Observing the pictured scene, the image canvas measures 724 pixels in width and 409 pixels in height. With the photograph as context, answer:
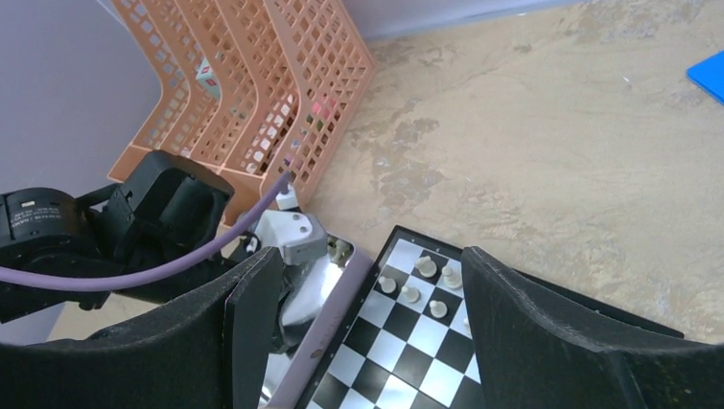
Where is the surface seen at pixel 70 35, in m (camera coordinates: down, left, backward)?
(-0.298, 0.514, -0.750)

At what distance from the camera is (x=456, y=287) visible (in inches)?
16.10

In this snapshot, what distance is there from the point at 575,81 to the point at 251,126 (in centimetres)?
41.4

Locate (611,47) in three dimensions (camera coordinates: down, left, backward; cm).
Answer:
(-18.7, -29.6, -48.4)

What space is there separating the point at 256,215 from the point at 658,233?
1.186 ft

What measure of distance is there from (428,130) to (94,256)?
1.294 ft

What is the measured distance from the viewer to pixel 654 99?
431mm

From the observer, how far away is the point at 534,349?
8.2cm

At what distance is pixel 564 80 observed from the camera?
1.608 feet

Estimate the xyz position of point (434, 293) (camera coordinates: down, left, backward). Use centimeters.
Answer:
(9.0, -7.4, -41.7)

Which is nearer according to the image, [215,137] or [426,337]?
[426,337]

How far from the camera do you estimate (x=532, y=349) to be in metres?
0.083

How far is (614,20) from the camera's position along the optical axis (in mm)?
502

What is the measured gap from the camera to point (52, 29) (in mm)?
726

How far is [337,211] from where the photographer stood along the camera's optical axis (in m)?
0.545

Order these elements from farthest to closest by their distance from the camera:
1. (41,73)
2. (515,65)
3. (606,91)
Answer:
(41,73) → (515,65) → (606,91)

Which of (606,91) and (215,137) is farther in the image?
(215,137)

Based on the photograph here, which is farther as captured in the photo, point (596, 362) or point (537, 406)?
point (537, 406)

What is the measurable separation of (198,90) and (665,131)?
0.627m

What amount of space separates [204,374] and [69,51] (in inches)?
34.57

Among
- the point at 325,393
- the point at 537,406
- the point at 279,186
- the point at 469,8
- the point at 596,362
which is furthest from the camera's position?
the point at 469,8

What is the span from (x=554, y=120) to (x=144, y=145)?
2.042 feet

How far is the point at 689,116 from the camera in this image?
406 mm
